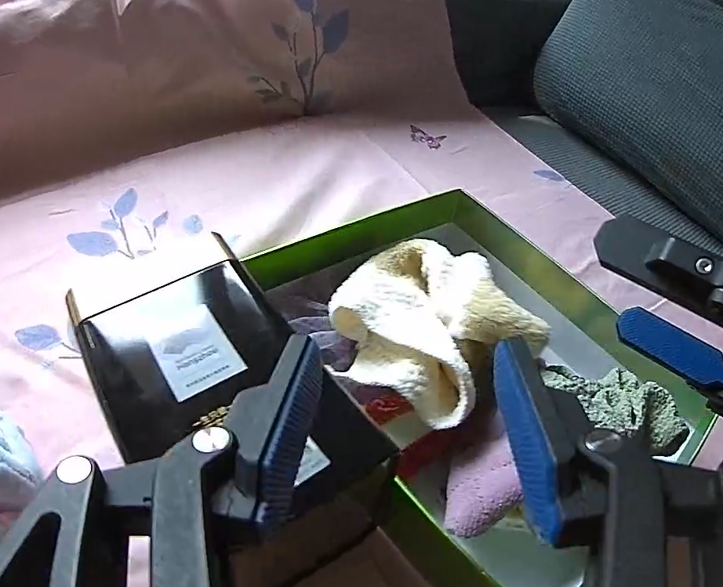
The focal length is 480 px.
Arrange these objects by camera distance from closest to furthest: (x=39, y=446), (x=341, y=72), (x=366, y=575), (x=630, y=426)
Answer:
1. (x=630, y=426)
2. (x=366, y=575)
3. (x=39, y=446)
4. (x=341, y=72)

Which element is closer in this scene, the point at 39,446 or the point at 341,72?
the point at 39,446

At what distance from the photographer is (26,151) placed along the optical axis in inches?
16.82

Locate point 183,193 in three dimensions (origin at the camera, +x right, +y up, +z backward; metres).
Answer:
(-0.177, 0.094, -0.445)

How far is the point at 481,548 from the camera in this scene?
0.25 meters

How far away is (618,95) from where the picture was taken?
61.7 cm

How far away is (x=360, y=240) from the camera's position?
0.35 m

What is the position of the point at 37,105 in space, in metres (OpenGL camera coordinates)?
(-0.368, 0.190, -0.415)

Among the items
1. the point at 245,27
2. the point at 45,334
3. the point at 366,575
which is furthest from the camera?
the point at 245,27

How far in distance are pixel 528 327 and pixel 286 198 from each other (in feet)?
0.91

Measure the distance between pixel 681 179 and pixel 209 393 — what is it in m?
0.68

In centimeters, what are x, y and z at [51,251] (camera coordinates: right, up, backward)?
(-28.4, 2.7, -37.2)

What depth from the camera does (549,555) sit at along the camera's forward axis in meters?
0.25

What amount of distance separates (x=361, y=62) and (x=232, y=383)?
0.53m

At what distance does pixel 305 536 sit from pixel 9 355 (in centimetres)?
28.2

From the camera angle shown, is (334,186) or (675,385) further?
(334,186)

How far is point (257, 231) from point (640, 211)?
502 millimetres

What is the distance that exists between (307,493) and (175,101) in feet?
1.63

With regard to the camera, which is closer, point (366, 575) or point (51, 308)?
point (366, 575)

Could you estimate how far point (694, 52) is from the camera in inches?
21.00

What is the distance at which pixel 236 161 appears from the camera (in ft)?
1.61

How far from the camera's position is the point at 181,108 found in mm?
510

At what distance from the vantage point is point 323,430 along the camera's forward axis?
169 mm
